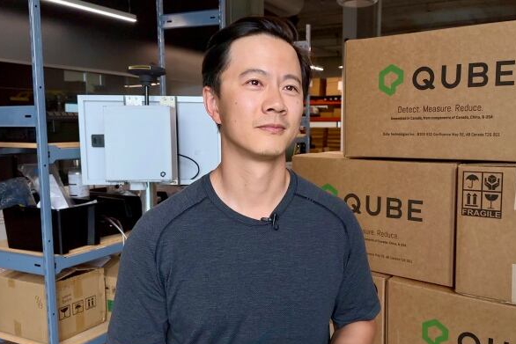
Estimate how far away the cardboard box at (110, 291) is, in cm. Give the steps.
Opposite edges: (116, 255), (107, 319)
Physical size ≈ 29.7 cm
Size in the image = √((116 - 107)² + (319 - 255)²) = 65 px
Focal length ≈ 490 px
Distance = focal length · physical size / size in the image = 490 · 29.7 / 65 = 223.9 cm
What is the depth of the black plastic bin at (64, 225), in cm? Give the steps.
Opposite edges: (5, 232), (99, 226)
Physical size ≈ 38.2 cm
Size in the image = √((99 - 5)² + (232 - 226)²) = 94 px
Distance = focal length · physical size / size in the image = 490 · 38.2 / 94 = 199.1 cm
